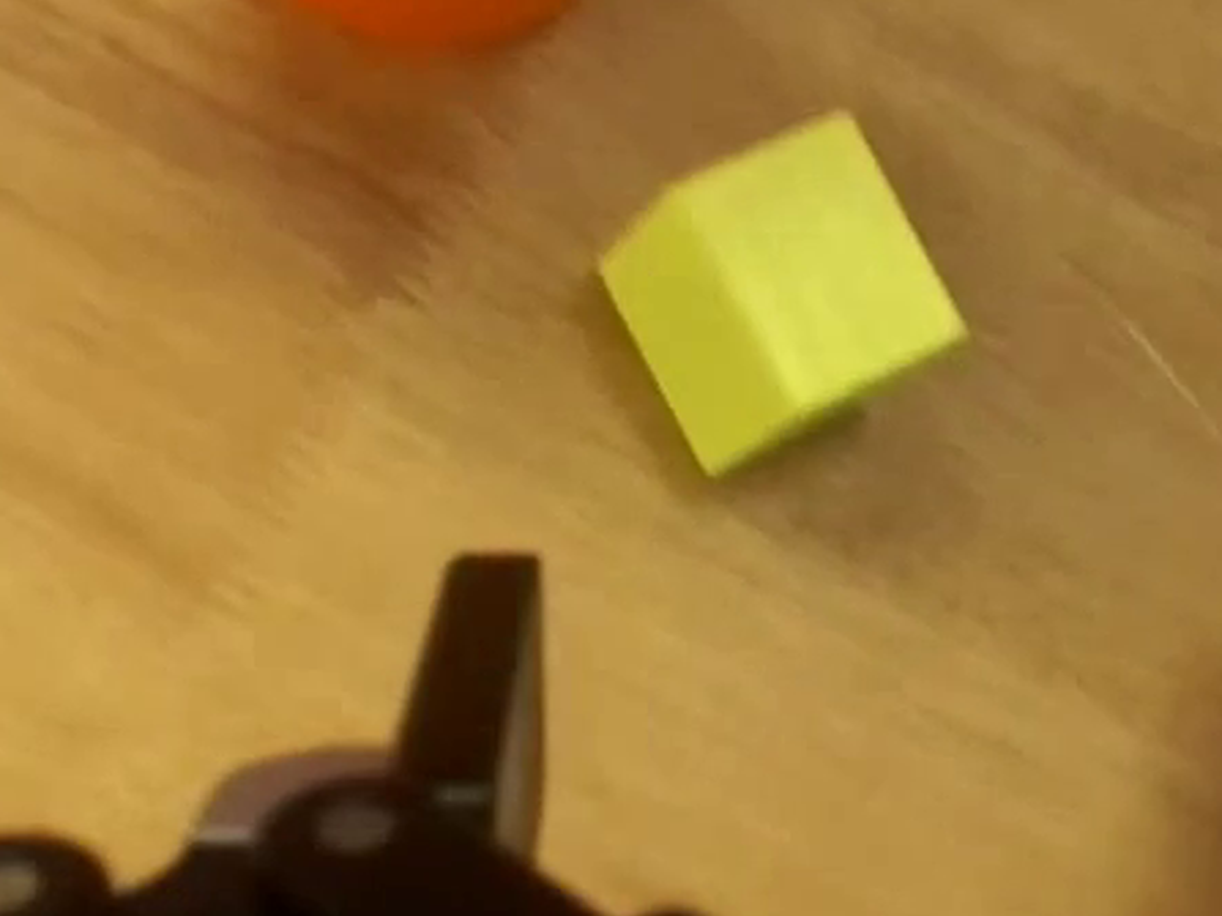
Input: For a two-finger grasp, how wide is the yellow-green block (centimeters)? Return JSON.
Output: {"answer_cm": 4.0}
Input: Find the depth of the yellow-green block. Answer in centimeters. Return JSON.
Output: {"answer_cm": 26.0}
